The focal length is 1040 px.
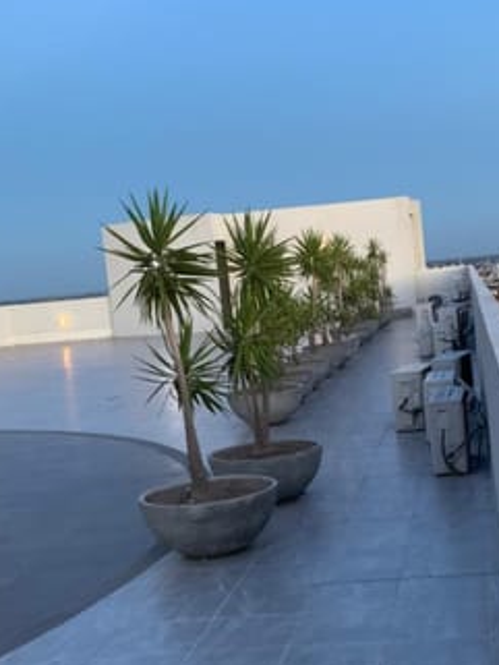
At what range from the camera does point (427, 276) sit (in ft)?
92.0

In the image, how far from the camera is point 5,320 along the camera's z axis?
29.5 m

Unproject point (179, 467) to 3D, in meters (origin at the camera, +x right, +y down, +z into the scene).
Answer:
(-0.63, 1.20, 9.32)

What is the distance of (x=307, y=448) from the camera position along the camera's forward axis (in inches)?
286

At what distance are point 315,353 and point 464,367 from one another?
4.60 m

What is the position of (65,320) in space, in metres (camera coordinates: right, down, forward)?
(-5.08, -0.33, 29.41)

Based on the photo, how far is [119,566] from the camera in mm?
6214

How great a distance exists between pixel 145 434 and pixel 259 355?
162 inches

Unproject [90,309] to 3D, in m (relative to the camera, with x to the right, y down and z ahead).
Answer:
(-4.38, -0.62, 29.29)

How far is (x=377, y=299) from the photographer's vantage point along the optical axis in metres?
23.7

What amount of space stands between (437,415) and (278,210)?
20895 millimetres

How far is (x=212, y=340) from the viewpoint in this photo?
7.98m

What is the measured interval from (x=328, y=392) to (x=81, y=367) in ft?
28.6

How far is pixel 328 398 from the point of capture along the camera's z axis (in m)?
12.5

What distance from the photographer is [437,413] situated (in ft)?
24.5

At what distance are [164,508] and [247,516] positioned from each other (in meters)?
0.47
